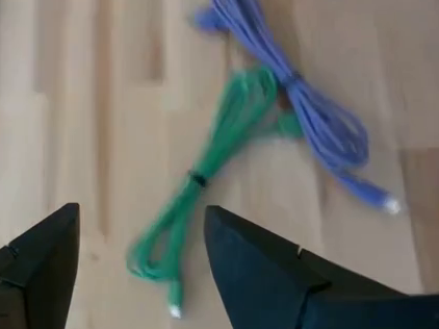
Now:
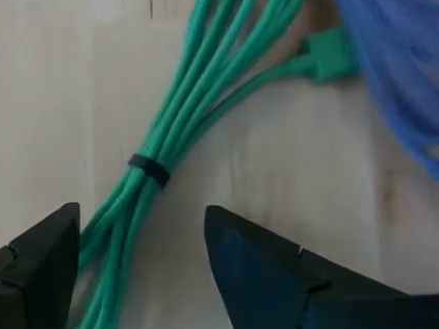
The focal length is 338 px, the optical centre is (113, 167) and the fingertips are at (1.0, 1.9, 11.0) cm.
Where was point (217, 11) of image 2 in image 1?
[231, 106]
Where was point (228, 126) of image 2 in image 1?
[238, 159]
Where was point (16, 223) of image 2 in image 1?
[130, 211]
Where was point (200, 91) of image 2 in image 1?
[222, 143]
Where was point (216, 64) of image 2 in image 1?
[232, 128]
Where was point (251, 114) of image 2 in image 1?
[251, 154]
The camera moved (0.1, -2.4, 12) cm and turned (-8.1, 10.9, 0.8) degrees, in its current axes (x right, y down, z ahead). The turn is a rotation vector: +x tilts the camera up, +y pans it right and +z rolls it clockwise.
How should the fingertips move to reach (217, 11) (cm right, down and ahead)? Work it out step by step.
In image 1: (231, 106)
Lens distortion: small
Without the rotation = (231, 106) rotated by (8.1, -10.9, -0.8) degrees = (164, 58)
Shift in x = 164 - 217 = -53 px
Pixels from centre = 164 - 113 = 51 px
Depth = (focal length * move right - pixels from centre * move ahead) / shift = (338 * 0.1 - 51 * 12) / (-53) = (33.8 - 612) / (-53) = -578.2 / (-53) = 10.9 cm
Right of the camera = (x - centre x) * depth / focal length = (217 - 113) * 10.9 / 338 = 3.4 cm
Down from the camera = (y - centre y) * depth / focal length = (11 - 167) * 10.9 / 338 = -5.0 cm
Offset = (right, down, depth) - fingertips = (3.4, -5.0, 10.9) - (1.0, 1.9, 11.0) = (2.4, -6.9, -0.1) cm
Would the fingertips close on that exact spot? no
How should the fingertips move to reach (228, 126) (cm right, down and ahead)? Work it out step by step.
In image 1: (238, 159)
Lens distortion: small
Without the rotation = (238, 159) rotated by (8.1, -10.9, -0.8) degrees = (170, 111)
Shift in x = 170 - 228 = -58 px
Pixels from centre = 170 - 113 = 57 px
Depth = (focal length * move right - pixels from centre * move ahead) / shift = (338 * 0.1 - 57 * 12) / (-58) = (33.8 - 684) / (-58) = -650.2 / (-58) = 11.2 cm
Right of the camera = (x - centre x) * depth / focal length = (228 - 113) * 11.2 / 338 = 3.8 cm
Down from the camera = (y - centre y) * depth / focal length = (126 - 167) * 11.2 / 338 = -1.4 cm
Offset = (right, down, depth) - fingertips = (3.8, -1.4, 11.2) - (1.0, 1.9, 11.0) = (2.8, -3.3, 0.2) cm
Would the fingertips close on that exact spot? no
